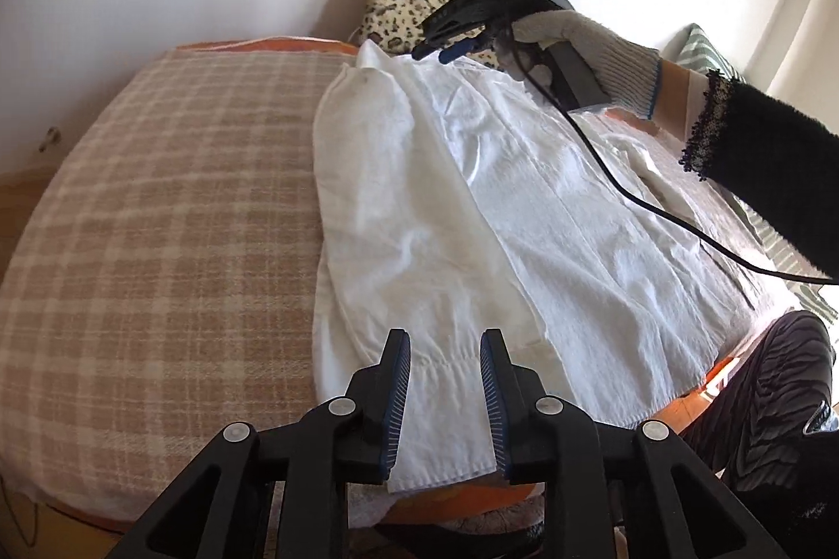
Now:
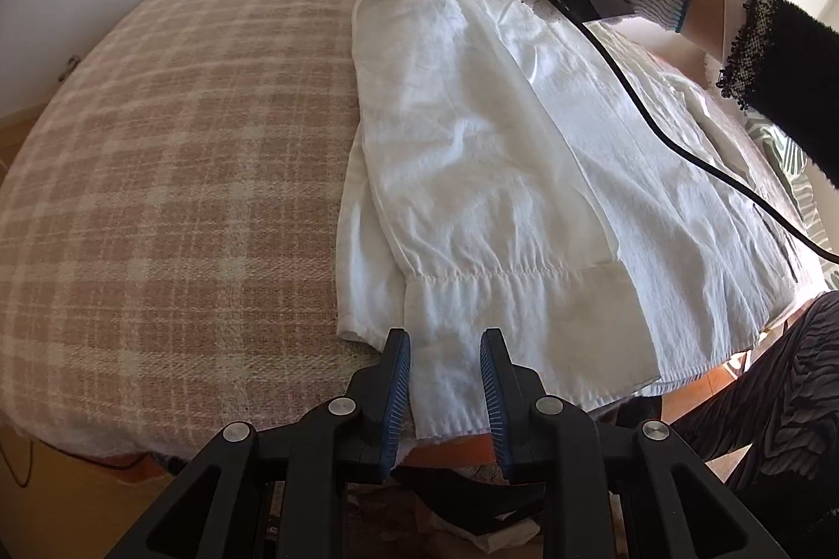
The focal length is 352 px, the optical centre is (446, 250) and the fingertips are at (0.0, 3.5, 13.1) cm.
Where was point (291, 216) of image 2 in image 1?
[275, 325]
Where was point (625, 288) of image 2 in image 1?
[553, 363]
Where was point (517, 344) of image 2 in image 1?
[461, 417]
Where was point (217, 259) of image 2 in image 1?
[220, 362]
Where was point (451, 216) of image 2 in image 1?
[401, 319]
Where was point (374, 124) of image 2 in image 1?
[336, 242]
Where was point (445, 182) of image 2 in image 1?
[396, 290]
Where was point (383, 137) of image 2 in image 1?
[343, 254]
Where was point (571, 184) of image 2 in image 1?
[505, 277]
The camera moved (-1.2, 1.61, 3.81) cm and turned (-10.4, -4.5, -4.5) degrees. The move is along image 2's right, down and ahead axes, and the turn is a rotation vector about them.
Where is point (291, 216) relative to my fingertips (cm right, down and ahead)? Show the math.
Same point in image 1: (275, 325)
Lens distortion: too large to triangulate
Depth ≈ 13.4 cm
Right of the camera ≈ -6.3 cm
Down from the camera ≈ -1.4 cm
Offset = (right, down, depth) - fingertips = (-6.3, -1.4, 13.4) - (0.0, 3.5, 13.1) = (-6.3, -4.9, 0.3) cm
Is that point where the fingertips would close? no
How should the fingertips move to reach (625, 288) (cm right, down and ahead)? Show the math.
Same point in image 1: (553, 363)
Lens distortion: too large to triangulate
Depth ≈ 14.6 cm
Right of the camera ≈ 8.2 cm
Down from the camera ≈ 1.8 cm
Offset = (right, down, depth) - fingertips = (8.2, 1.8, 14.6) - (0.0, 3.5, 13.1) = (8.2, -1.7, 1.5) cm
Is that point where the fingertips would close? no
